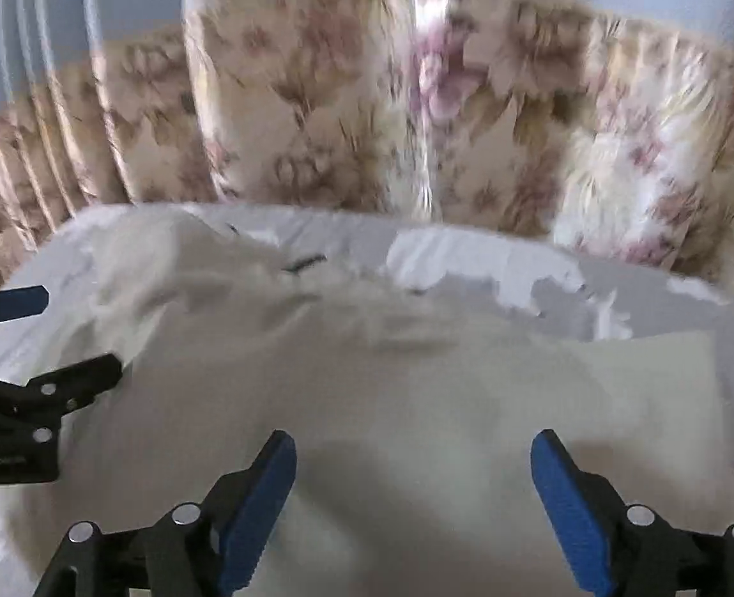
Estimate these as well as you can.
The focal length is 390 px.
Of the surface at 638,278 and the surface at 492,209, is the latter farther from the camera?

yes

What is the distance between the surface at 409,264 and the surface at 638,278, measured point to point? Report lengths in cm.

~21.8 centimeters

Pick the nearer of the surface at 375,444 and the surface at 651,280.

the surface at 375,444

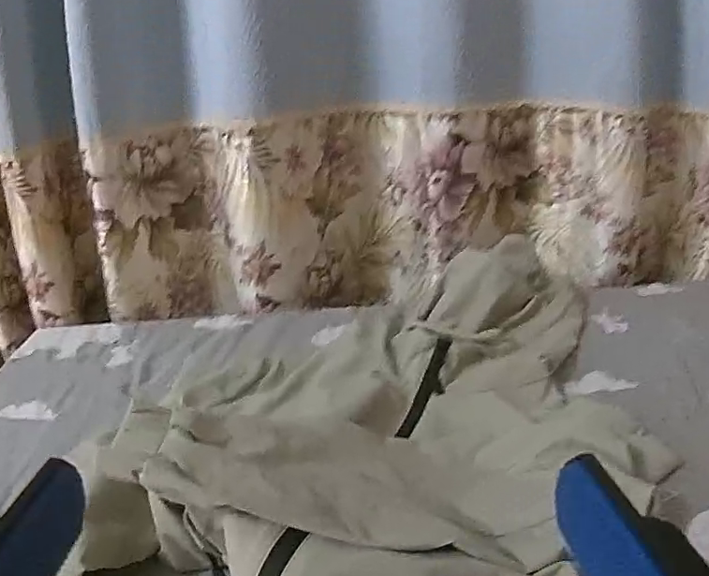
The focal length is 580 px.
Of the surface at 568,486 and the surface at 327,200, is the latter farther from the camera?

yes

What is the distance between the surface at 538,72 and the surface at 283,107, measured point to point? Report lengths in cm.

~36.5 centimeters

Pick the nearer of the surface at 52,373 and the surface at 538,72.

the surface at 52,373

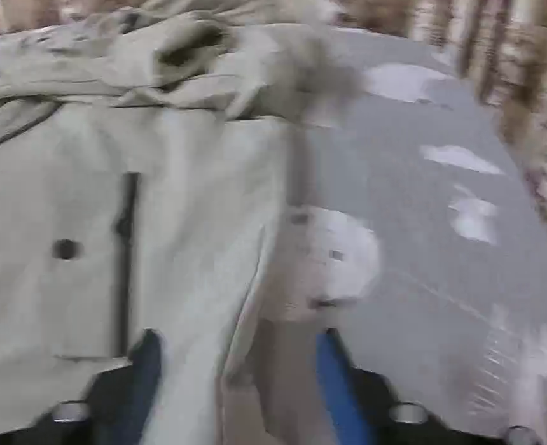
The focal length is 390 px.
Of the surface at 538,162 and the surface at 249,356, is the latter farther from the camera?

no

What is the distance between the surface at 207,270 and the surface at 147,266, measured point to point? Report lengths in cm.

~3.8 centimeters

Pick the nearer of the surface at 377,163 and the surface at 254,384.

the surface at 254,384

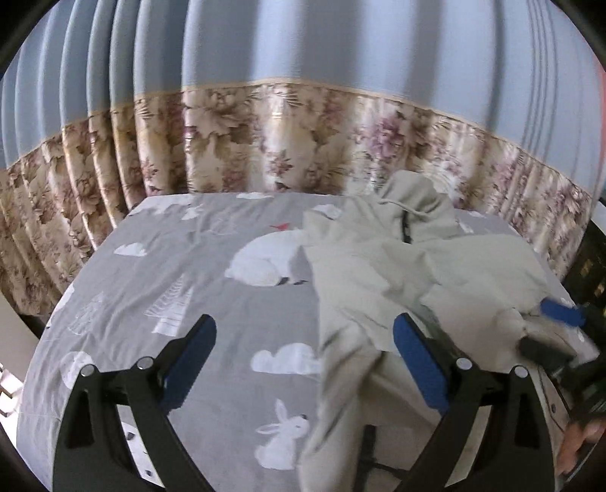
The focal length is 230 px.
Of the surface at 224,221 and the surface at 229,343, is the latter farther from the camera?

no

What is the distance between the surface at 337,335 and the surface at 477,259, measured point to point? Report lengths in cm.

~20.7 centimeters

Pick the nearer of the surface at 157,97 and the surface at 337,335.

the surface at 337,335

